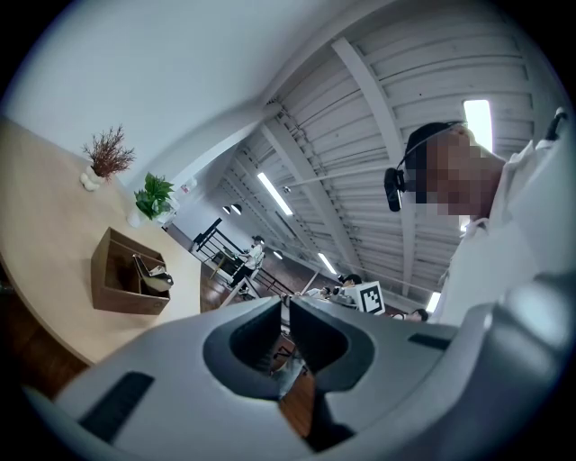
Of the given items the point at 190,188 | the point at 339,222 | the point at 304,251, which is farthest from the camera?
the point at 304,251

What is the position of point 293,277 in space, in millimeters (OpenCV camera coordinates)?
(198, 1512, 4141)

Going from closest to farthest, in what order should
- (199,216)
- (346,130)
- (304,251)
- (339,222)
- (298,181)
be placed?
(346,130), (298,181), (339,222), (199,216), (304,251)

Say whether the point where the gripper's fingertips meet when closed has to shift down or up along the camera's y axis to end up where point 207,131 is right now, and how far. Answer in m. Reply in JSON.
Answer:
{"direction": "up", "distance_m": 1.172}

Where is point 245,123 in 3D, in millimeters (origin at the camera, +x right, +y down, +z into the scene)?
(-539, -1354, 1433)

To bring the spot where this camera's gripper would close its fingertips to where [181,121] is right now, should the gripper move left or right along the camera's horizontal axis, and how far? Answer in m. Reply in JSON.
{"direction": "left", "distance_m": 0.904}

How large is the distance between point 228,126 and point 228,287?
3123 mm

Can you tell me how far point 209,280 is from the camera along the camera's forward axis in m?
2.53

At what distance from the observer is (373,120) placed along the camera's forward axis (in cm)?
114.0

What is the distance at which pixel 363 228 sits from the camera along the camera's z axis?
2735 mm

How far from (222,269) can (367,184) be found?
3.48m

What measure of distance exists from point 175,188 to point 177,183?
0.448 ft

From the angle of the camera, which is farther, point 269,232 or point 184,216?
point 269,232

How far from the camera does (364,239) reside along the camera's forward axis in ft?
9.77

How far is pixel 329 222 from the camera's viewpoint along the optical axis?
2.82m

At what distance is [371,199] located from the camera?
6.787 feet

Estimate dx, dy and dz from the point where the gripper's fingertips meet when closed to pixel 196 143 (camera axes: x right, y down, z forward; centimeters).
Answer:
(-100.0, -99.7, 106.3)

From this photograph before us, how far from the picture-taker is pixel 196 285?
59.2 cm

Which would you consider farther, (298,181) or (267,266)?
(267,266)

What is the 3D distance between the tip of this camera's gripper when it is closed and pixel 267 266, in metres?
4.24

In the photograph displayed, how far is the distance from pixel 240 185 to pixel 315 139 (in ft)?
9.38

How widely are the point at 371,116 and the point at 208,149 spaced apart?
188.1cm

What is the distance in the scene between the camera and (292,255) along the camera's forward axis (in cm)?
460.6

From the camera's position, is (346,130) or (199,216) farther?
(199,216)

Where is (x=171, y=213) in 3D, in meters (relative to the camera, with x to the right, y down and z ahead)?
(-1.865, -0.259, 1.789)

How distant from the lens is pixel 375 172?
65.15 inches

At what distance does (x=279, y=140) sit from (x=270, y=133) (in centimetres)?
18.2
